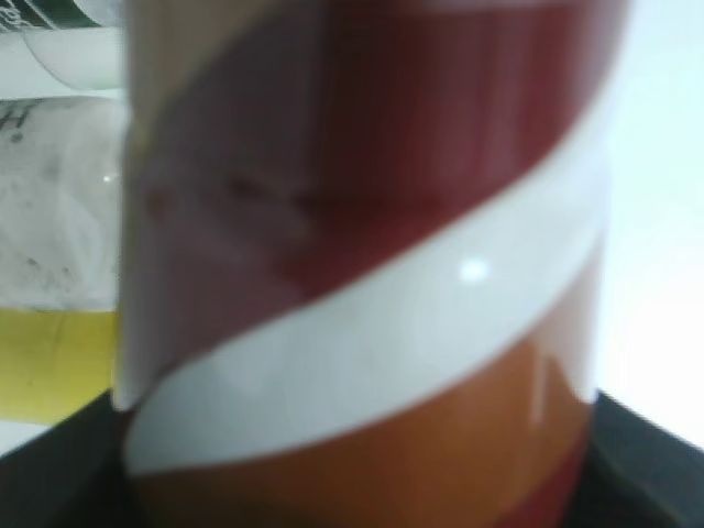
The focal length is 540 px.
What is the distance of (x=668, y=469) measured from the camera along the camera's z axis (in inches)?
2.60

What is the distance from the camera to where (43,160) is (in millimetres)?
117

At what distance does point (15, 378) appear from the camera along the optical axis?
19.0 cm

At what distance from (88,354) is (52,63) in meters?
0.156

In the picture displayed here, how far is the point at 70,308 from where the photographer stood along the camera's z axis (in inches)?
5.17

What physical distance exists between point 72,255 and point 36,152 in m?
0.023

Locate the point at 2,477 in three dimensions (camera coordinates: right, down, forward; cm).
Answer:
(-4.2, 2.8, 6.4)

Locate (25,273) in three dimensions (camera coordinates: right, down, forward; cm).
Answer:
(-7.3, 0.7, 12.1)

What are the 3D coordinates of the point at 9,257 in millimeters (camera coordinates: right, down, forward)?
(-75, 3, 119)

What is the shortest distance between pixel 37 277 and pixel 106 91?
19.6 cm

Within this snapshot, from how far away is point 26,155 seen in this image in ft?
0.386

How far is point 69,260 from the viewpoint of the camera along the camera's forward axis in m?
0.121

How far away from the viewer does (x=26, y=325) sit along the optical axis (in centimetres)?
20.0

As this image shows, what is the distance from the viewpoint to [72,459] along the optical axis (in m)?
0.069

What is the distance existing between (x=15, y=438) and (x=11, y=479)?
0.206 meters

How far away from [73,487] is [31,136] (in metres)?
0.086

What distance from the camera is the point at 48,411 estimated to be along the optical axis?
0.624ft

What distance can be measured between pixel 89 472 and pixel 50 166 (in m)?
0.075
